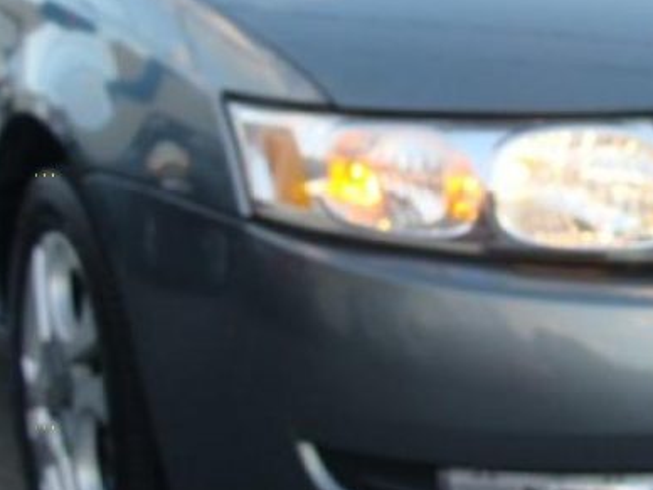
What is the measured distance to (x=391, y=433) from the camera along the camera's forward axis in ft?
7.32

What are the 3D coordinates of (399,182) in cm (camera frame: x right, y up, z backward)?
(9, 8, -226)

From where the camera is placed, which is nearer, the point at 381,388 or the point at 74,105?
the point at 381,388

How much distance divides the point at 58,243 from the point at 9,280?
1.13ft

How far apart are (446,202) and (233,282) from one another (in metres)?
0.30

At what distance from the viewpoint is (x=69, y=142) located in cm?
274

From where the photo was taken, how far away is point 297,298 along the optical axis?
2249 millimetres

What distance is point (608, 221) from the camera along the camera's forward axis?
222cm

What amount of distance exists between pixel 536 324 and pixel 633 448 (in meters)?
0.20

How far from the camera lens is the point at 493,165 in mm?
2240

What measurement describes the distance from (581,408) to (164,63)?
2.60ft

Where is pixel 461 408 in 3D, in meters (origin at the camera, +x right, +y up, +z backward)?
(0.17, -0.20, -2.19)

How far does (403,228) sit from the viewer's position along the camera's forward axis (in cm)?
225

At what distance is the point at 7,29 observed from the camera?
10.2 feet

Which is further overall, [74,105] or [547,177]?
[74,105]

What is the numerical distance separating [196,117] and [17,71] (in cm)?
69

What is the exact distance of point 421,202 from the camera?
2251 millimetres

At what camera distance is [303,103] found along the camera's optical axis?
2.31 meters

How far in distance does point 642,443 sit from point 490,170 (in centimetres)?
39

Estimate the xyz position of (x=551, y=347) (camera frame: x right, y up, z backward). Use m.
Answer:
(0.27, -0.13, -2.16)
